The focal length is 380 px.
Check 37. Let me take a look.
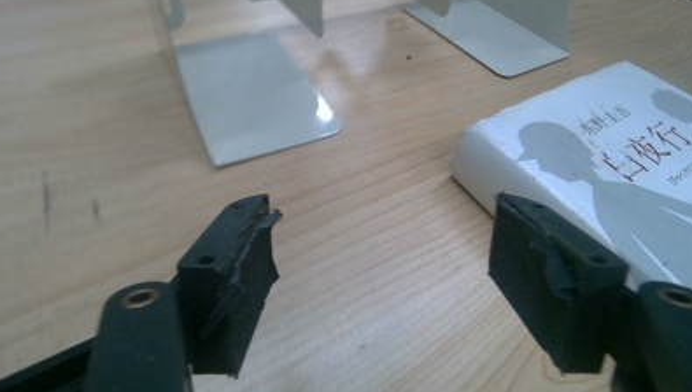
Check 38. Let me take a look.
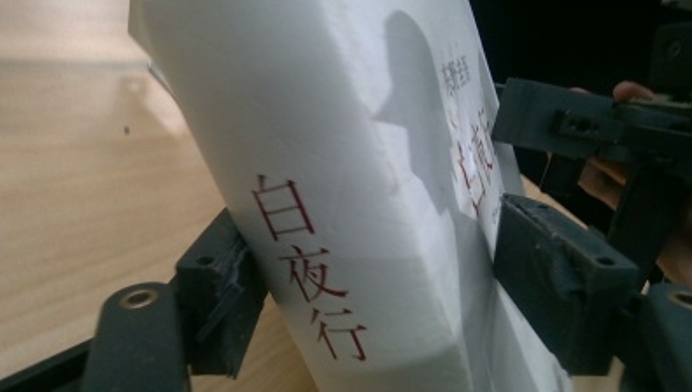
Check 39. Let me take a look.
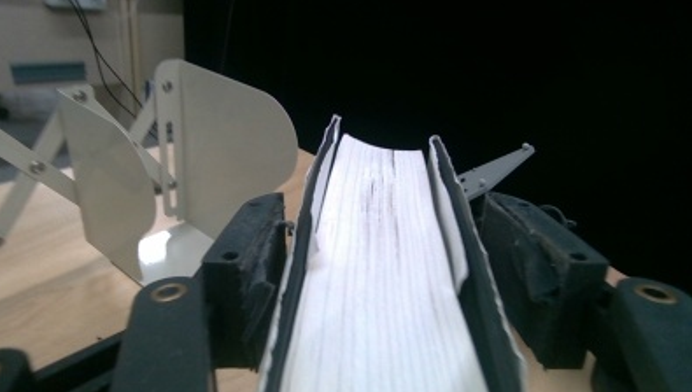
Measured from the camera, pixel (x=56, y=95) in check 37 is 243 millimetres away.
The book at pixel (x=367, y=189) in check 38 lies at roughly 67 millimetres from the camera.
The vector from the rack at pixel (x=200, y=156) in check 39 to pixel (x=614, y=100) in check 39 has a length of 750 millimetres.
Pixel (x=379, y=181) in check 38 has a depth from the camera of 66 millimetres.
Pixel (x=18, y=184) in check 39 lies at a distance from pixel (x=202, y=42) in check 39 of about 1285 millimetres.
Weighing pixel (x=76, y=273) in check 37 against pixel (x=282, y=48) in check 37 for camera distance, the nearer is pixel (x=76, y=273) in check 37.
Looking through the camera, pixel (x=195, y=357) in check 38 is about 70 millimetres away.
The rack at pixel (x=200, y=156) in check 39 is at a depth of 357 millimetres.
